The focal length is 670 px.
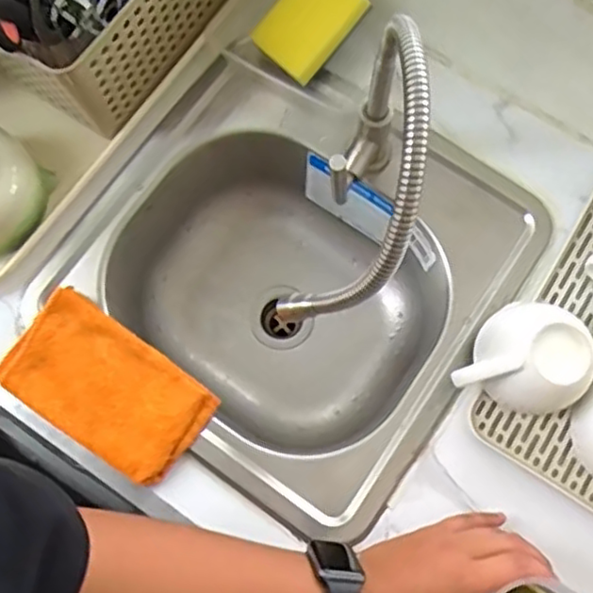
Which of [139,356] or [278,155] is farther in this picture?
[278,155]

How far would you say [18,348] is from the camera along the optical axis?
58.0cm

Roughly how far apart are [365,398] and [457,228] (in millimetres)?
199

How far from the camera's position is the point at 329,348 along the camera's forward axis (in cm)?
72.8

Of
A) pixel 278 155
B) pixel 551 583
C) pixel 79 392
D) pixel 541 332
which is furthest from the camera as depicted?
pixel 278 155

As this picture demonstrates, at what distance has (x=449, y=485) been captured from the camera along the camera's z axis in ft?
1.90

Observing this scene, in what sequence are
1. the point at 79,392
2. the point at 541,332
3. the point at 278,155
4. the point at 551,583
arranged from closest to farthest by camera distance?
the point at 551,583
the point at 541,332
the point at 79,392
the point at 278,155

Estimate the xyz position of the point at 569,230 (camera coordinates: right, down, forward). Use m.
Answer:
(0.251, -0.061, 0.612)

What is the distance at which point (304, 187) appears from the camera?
71.5 cm

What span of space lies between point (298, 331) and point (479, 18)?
36.9 centimetres

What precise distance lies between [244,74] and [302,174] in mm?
120

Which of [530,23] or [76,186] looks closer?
[530,23]

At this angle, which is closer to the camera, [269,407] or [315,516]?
[315,516]

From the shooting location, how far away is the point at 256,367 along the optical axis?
73.3 centimetres

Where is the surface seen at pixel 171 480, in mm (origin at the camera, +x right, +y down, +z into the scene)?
(-106, 156, 577)

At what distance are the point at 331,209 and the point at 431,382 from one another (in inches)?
9.13

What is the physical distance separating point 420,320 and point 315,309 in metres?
0.23

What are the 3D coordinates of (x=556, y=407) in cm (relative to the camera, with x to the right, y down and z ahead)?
(21.2, 9.0, 54.7)

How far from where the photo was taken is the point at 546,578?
45.8 cm

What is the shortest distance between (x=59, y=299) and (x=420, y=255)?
13.24 inches

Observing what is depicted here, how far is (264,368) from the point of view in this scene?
2.405 ft

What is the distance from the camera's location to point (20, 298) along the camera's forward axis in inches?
24.10

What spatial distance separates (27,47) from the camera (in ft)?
1.82
